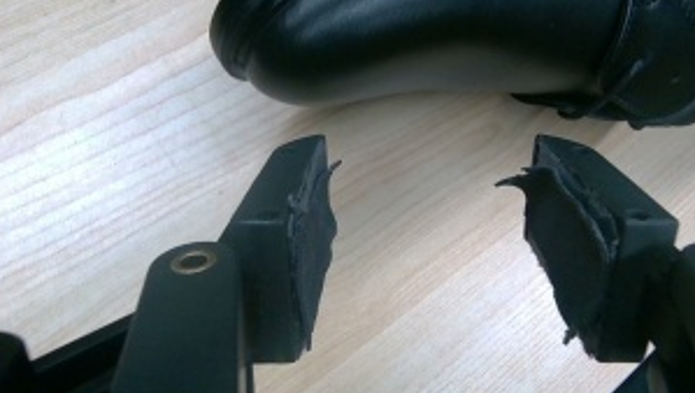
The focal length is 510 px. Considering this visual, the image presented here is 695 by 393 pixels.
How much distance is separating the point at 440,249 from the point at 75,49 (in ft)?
0.622

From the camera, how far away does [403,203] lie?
0.759 feet

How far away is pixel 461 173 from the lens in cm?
23.7

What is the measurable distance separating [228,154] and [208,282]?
0.534ft

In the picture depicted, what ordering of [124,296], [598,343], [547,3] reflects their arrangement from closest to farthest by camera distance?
[598,343] → [547,3] → [124,296]

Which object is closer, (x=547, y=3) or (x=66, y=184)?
(x=547, y=3)

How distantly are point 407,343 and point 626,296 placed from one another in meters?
0.147

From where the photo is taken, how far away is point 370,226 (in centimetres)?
22.7

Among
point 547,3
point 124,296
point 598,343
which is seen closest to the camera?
point 598,343

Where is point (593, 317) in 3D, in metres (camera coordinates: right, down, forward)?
(0.041, 0.020, 0.081)

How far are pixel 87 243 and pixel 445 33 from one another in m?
0.165

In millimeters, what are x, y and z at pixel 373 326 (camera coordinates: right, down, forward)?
(11, 55, 216)

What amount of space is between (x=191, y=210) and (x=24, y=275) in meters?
0.067

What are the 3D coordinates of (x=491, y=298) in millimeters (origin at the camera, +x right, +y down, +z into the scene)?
(65, 46, 223)

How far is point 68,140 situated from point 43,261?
0.171 feet

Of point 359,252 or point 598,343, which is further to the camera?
point 359,252

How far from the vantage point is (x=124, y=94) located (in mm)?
235

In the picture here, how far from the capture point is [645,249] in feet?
0.243

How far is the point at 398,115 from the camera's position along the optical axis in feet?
0.795

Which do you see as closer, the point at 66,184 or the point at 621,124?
the point at 66,184

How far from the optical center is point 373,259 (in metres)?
0.223

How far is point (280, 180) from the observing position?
95 mm

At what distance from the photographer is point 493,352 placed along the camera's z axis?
8.55 inches
